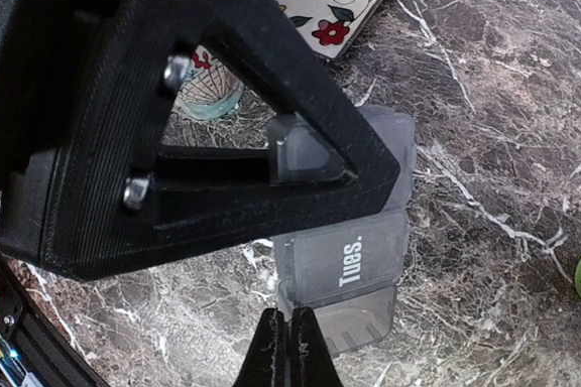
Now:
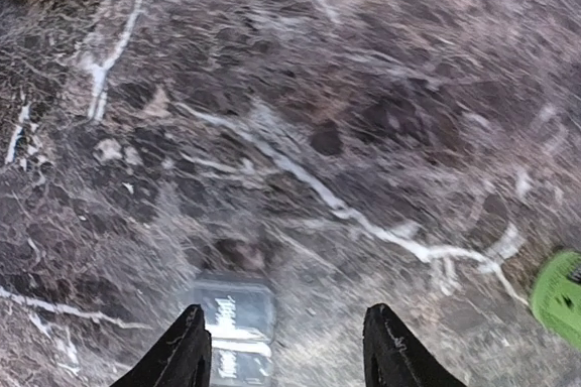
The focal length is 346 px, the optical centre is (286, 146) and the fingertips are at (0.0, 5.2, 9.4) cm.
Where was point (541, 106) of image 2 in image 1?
[575, 164]
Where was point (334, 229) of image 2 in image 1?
[467, 210]
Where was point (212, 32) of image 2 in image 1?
[414, 104]
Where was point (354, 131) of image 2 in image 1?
[479, 162]
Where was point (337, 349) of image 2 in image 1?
[461, 286]
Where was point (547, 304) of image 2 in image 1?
out of view
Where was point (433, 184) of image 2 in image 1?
[516, 196]
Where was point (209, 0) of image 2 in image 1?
[413, 88]
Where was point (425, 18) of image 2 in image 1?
[515, 114]
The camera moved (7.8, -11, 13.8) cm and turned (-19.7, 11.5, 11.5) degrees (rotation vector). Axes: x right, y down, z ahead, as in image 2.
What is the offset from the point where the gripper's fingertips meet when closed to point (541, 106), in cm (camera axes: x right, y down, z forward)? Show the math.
Same point in image 1: (575, 164)
Lens distortion: large, but it mostly cancels out here
Corrected for the turn = (575, 164) rotated by (19.7, -11.5, -11.5) degrees = (474, -1)
Disparity in y = -1 - 106 = -107 px
Pixels from centre = -1 - 146 = -147 px
Depth = (focal length · move down - pixels from centre · move ahead) / disparity = (346 · (-11) - (-147) · 13.8) / (-107) = (-3806 - (-2028.6)) / (-107) = -1777.4 / (-107) = 16.6 cm
Right of the camera ≈ 15.1 cm
Down from the camera ≈ -2.4 cm
Offset = (right, down, depth) - fingertips = (15.1, -2.4, 16.6) - (0.0, 5.2, 9.4) = (15.1, -7.6, 7.2) cm
Between the fingers? no
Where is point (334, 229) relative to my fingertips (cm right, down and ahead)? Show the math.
Same point in image 1: (467, 210)
Lens distortion: large, but it mostly cancels out here
Corrected for the turn = (467, 210) rotated by (19.7, -11.5, -11.5) degrees = (384, 62)
Disparity in y = 62 - 229 = -167 px
Pixels from centre = 62 - 146 = -84 px
Depth = (focal length · move down - pixels from centre · move ahead) / disparity = (346 · (-11) - (-84) · 13.8) / (-167) = (-3806 - (-1159.2)) / (-167) = -2646.8 / (-167) = 15.8 cm
Right of the camera = (x - centre x) · depth / focal length = (334 - 286) · 15.8 / 346 = 2.2 cm
Down from the camera = (y - centre y) · depth / focal length = (229 - 146) · 15.8 / 346 = 3.8 cm
Offset = (right, down, depth) - fingertips = (2.2, 3.8, 15.8) - (0.0, 5.2, 9.4) = (2.2, -1.4, 6.4) cm
Between the fingers? no
